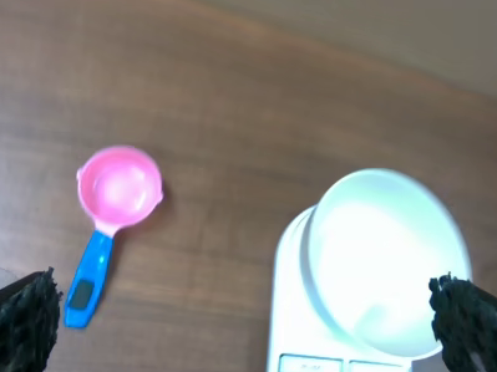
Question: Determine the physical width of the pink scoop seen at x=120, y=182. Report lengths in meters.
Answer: 0.075 meters

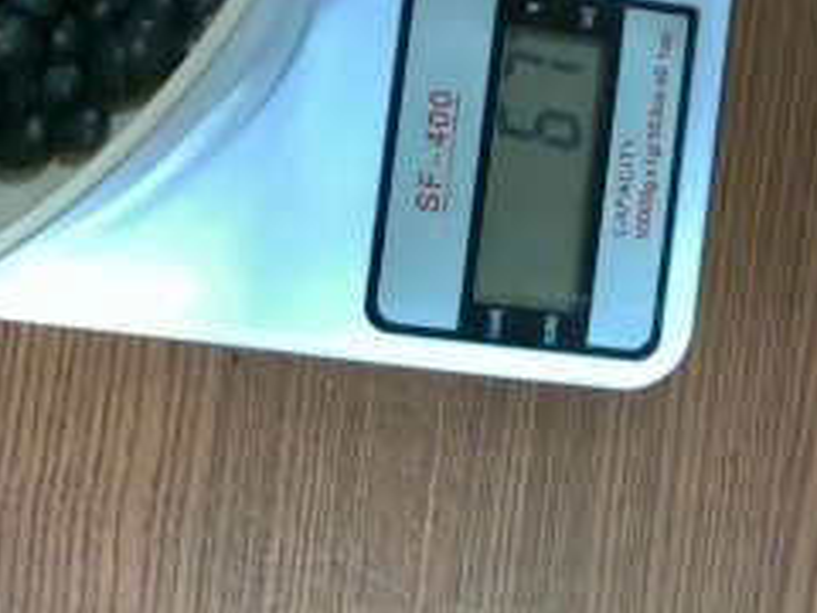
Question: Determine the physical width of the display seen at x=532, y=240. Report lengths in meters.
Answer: 0.020 meters

